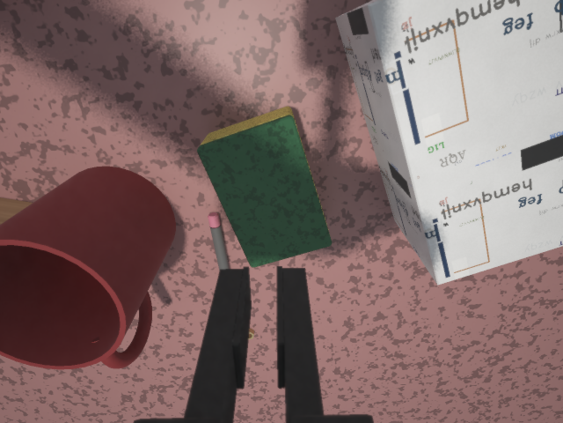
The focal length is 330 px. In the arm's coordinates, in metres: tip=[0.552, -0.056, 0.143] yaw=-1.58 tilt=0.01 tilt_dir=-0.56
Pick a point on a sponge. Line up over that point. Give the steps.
Sponge: pixel (266, 187)
Where the gripper would land: (267, 196)
Error right in the picture ≈ -0.001 m
Error up in the picture ≈ 0.006 m
Picture right, in the arm's axes = (cos(yaw), sin(yaw)) = (cos(-1.58), sin(-1.58)) = (-0.009, -1.000)
Picture up, in the arm's axes = (-sin(yaw), cos(yaw)) = (1.000, -0.009)
Move = error right · picture right + error up · picture up = -0.001 · (-0.009, -1.000) + 0.006 · (1.000, -0.009) = (0.006, 0.001) m
Target = tip + move = (0.552, -0.056) + (0.006, 0.001) = (0.558, -0.055) m
Length of the move = √(0.006² + 0.001²) = 0.006 m
Lined up already (within 0.02 m)? 0.006 < 0.02, so yes
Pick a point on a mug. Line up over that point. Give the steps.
Mug: pixel (64, 297)
Where the gripper would land: (267, 196)
Error right in the picture ≈ -0.142 m
Error up in the picture ≈ -0.068 m
Picture right, in the arm's axes = (cos(yaw), sin(yaw)) = (cos(-1.58), sin(-1.58)) = (-0.009, -1.000)
Picture up, in the arm's axes = (-sin(yaw), cos(yaw)) = (1.000, -0.009)
Move = error right · picture right + error up · picture up = -0.142 · (-0.009, -1.000) + (-0.068) · (1.000, -0.009) = (-0.067, 0.143) m
Target = tip + move = (0.552, -0.056) + (-0.067, 0.143) = (0.485, 0.087) m
Length of the move = √((-0.067)² + 0.143²) = 0.158 m
Lined up already (within 0.02 m)? 0.158 ≥ 0.02, so no
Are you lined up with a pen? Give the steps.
Pen: pixel (218, 241)
Where the gripper would land: (267, 196)
Error right in the picture ≈ -0.041 m
Error up in the picture ≈ -0.050 m
Picture right, in the arm's axes = (cos(yaw), sin(yaw)) = (cos(-1.58), sin(-1.58)) = (-0.009, -1.000)
Picture up, in the arm's axes = (-sin(yaw), cos(yaw)) = (1.000, -0.009)
Move = error right · picture right + error up · picture up = -0.041 · (-0.009, -1.000) + (-0.050) · (1.000, -0.009) = (-0.050, 0.041) m
Target = tip + move = (0.552, -0.056) + (-0.050, 0.041) = (0.502, -0.015) m
Length of the move = √((-0.050)² + 0.041²) = 0.065 m
Lined up (within 0.02 m)? 0.065 ≥ 0.02, so no
